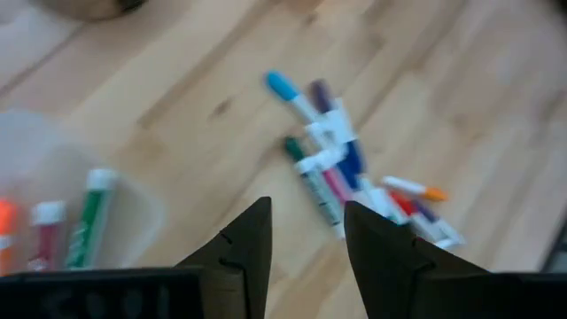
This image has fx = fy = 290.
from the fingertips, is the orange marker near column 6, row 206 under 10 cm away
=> No.
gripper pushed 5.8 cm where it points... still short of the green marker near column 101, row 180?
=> Yes.
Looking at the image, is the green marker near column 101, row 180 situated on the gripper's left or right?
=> left
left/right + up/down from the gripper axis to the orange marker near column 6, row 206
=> Left 23.3 cm; down 5.5 cm.
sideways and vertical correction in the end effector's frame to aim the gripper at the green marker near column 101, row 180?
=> Left 17.1 cm; down 4.3 cm.
